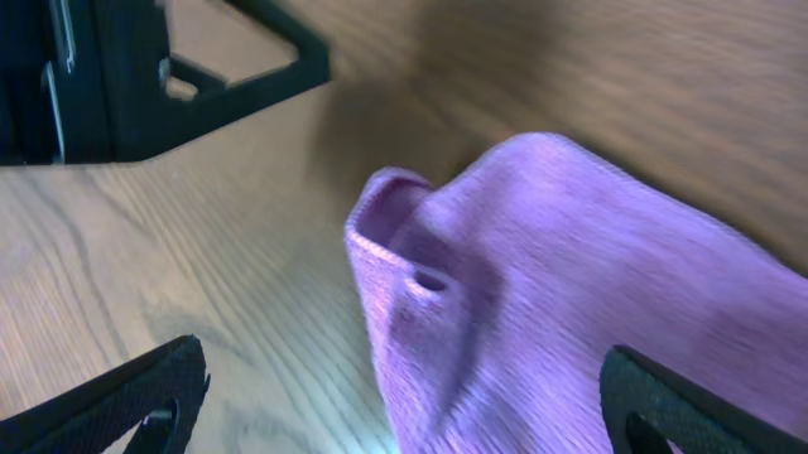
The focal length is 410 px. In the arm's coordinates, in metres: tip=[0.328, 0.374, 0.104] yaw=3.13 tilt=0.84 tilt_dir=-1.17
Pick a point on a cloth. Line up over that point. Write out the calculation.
Cloth: at (532, 265)
Going straight down, the gripper lands at: (497, 368)
Error right in the image ≈ 0.024 m
Error up in the image ≈ 0.041 m
Image right, in the arm's axes = (cos(yaw), sin(yaw)) = (cos(3.13), sin(3.13)) = (-1.000, 0.012)
Image up, in the arm's axes = (-sin(yaw), cos(yaw)) = (-0.012, -1.000)
Move = error right · image right + error up · image up = 0.024 · (-1.000, 0.012) + 0.041 · (-0.012, -1.000) = (-0.024, -0.041) m
Target = tip + move = (0.328, 0.374) + (-0.024, -0.041) = (0.304, 0.333) m
Length of the move = √((-0.024)² + (-0.041)²) = 0.048 m
Lined up before the move (within 0.02 m)? 0.048 ≥ 0.02, so no
